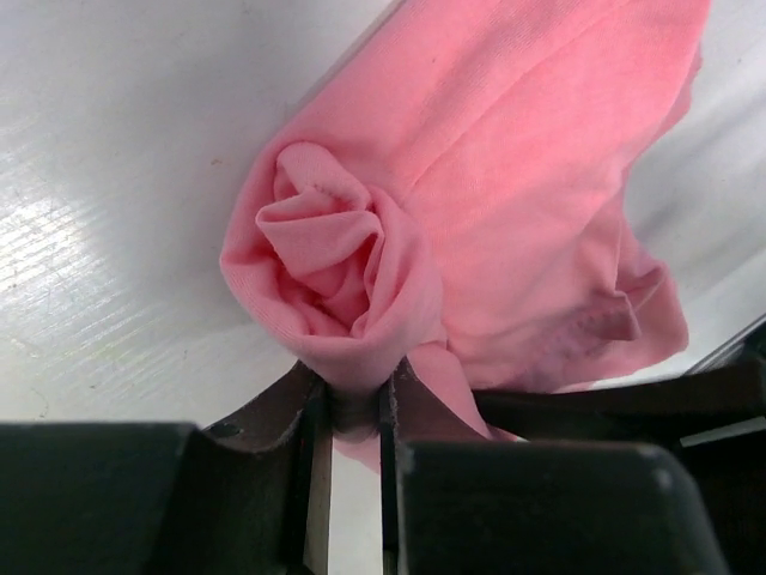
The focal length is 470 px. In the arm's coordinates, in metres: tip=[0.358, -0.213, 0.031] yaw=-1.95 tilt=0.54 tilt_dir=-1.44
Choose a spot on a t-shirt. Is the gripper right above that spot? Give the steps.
T-shirt: pixel (515, 180)
Spot straight below the gripper: (337, 309)
Error right in the picture: about 0.060 m
Error up in the picture: about 0.042 m
Picture right, in the arm's axes = (cos(yaw), sin(yaw)) = (cos(-1.95), sin(-1.95)) = (-0.370, -0.929)
Picture up, in the arm's axes = (-sin(yaw), cos(yaw)) = (0.929, -0.370)
Move = error right * picture right + error up * picture up = 0.060 * (-0.370, -0.929) + 0.042 * (0.929, -0.370) = (0.017, -0.071) m
Target = tip + move = (0.358, -0.213) + (0.017, -0.071) = (0.375, -0.284) m
Distance to move = sqrt(0.017^2 + (-0.071)^2) = 0.073 m
Lined up (within 0.02 m)? 0.073 >= 0.02, so no
